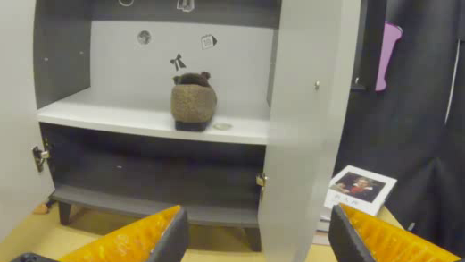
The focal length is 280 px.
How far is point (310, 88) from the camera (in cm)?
26.6
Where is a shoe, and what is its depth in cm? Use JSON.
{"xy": [194, 101], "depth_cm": 46.9}
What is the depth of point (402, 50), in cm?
100.9
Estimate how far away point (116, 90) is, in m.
0.72
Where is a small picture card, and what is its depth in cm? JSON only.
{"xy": [361, 189], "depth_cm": 72.7}
